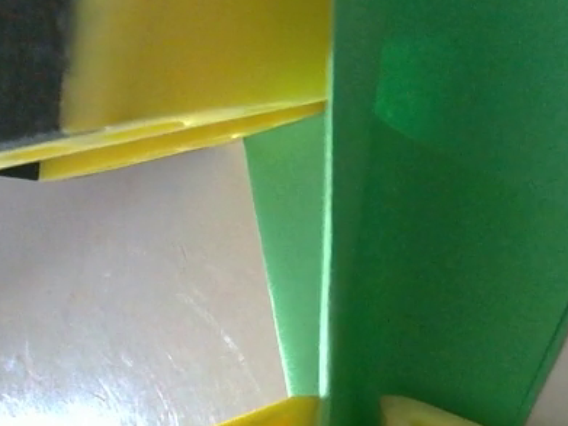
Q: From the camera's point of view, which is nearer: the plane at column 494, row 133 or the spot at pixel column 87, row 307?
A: plane at column 494, row 133
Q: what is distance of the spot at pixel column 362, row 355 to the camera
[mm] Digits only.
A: 100
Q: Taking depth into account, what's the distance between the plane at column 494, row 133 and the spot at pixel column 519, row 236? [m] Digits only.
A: 0.017
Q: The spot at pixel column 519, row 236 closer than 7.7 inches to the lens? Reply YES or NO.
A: YES.
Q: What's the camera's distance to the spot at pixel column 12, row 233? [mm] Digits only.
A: 231
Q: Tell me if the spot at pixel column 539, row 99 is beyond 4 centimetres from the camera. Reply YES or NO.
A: YES.
